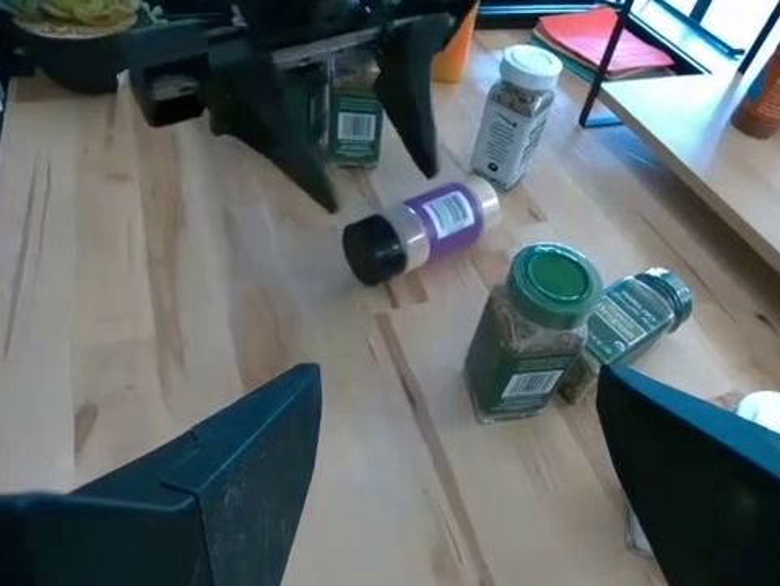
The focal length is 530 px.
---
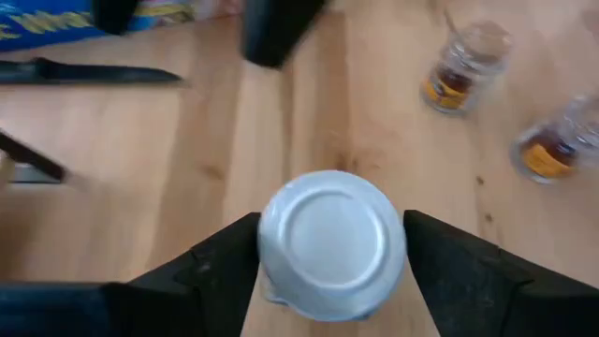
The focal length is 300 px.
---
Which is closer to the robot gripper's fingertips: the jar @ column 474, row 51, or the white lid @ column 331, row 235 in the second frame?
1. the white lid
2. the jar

1. the white lid

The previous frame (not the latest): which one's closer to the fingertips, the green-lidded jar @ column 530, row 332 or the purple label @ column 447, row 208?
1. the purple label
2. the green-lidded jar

2. the green-lidded jar

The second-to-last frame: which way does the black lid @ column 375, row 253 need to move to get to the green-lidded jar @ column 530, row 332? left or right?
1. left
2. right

2. right

